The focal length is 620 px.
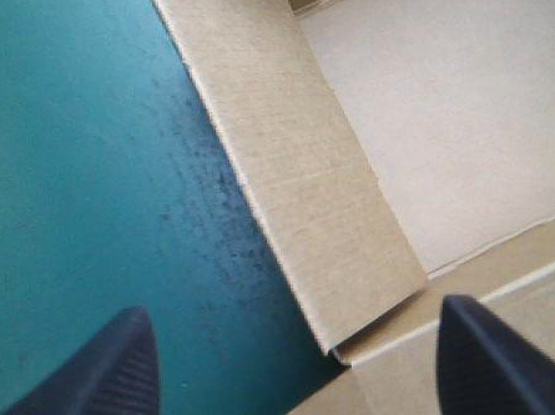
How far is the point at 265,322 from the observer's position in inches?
13.96

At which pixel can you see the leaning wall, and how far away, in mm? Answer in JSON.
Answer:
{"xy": [308, 178], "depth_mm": 291}

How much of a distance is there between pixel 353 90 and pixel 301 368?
166 mm

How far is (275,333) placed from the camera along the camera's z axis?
1.160 feet

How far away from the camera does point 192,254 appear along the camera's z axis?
14.21 inches

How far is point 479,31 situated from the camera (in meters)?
0.372

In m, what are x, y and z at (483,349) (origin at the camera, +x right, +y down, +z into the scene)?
(0.031, 0.022, 0.094)

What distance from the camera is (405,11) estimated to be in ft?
1.230

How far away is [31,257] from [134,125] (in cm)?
9.7

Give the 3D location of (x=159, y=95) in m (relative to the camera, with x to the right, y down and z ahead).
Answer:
(-0.072, -0.068, 0.374)

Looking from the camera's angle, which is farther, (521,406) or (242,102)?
(242,102)

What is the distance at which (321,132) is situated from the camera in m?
0.324

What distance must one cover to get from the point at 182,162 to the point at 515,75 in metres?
0.207

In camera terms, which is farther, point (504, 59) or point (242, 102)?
point (504, 59)

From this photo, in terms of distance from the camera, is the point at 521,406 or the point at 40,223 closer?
the point at 521,406

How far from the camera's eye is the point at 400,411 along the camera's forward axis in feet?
0.821

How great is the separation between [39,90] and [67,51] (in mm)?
29

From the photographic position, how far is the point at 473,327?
0.101 meters
